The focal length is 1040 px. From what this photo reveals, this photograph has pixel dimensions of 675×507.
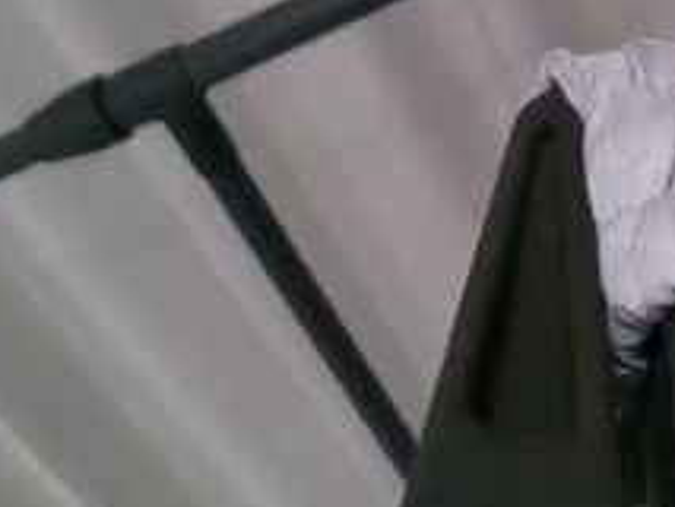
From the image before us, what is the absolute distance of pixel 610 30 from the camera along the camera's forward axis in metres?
1.144

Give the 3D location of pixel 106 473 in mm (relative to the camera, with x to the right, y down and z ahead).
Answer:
(-300, 292, 1499)

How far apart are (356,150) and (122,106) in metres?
0.721

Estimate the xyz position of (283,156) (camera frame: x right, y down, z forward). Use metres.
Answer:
(-0.058, -0.118, 1.258)

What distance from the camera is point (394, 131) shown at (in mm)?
1229

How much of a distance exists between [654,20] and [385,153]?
357 mm

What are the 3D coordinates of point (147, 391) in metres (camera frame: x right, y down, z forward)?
(-0.238, 0.176, 1.437)

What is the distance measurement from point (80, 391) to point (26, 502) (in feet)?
0.635

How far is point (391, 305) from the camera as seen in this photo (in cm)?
136.8

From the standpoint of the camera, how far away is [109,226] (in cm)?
130.2

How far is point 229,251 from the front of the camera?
4.216 ft

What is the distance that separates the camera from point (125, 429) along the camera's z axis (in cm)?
147.1

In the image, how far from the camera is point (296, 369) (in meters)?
1.399

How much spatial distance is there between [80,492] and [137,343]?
0.250 meters

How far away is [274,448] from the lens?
4.861 feet

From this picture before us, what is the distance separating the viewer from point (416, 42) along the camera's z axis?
117.1 cm
